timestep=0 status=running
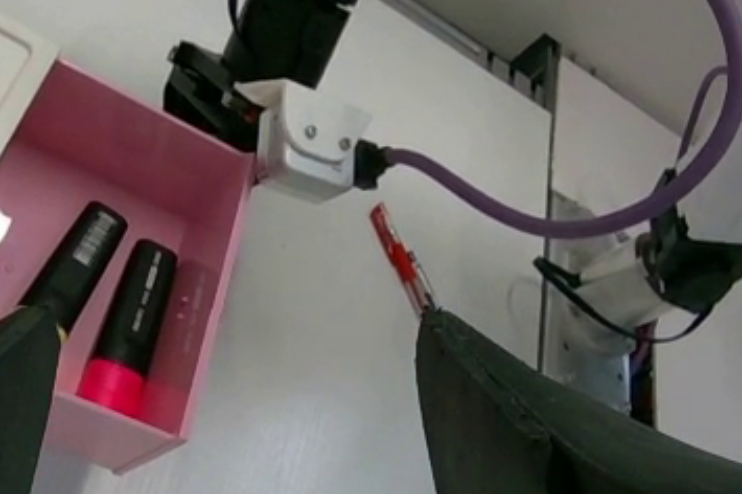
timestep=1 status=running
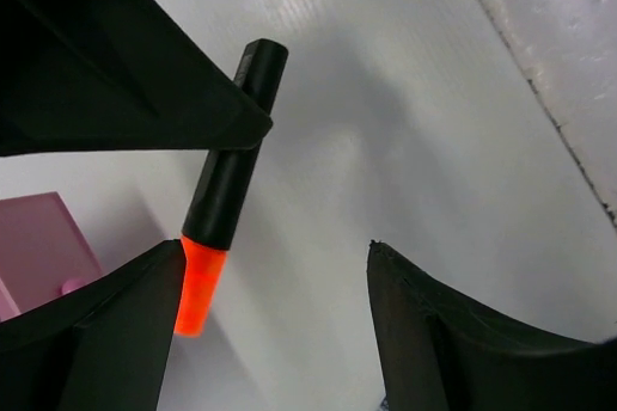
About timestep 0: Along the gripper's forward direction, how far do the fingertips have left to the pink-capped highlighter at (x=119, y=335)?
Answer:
5.1 inches
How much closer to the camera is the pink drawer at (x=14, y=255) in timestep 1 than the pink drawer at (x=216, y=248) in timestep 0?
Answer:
3.9 inches
